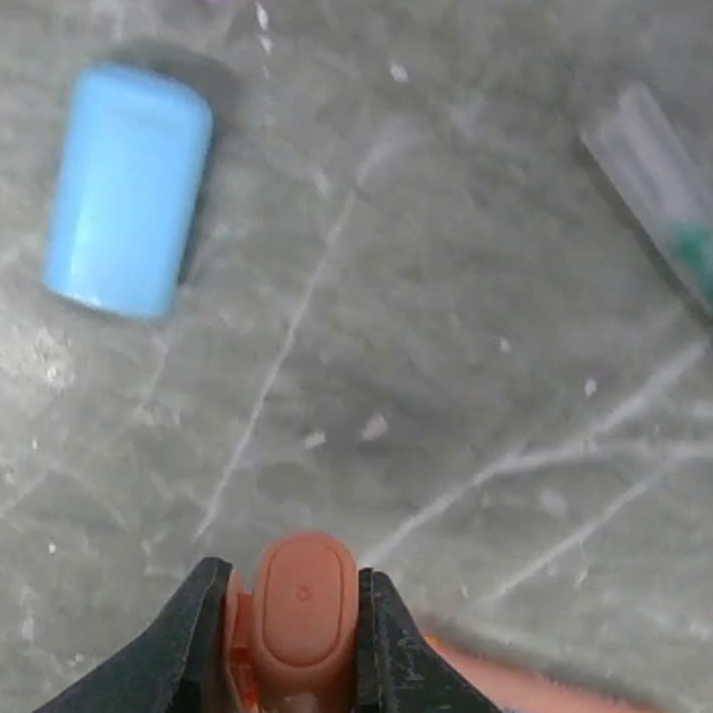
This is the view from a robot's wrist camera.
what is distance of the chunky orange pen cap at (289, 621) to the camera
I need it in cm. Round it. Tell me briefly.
Around 12 centimeters.
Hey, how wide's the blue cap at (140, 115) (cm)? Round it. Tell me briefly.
roughly 2 centimeters
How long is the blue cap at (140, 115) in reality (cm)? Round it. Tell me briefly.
Maybe 4 centimeters.
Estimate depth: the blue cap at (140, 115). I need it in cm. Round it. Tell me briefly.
Maybe 15 centimeters.
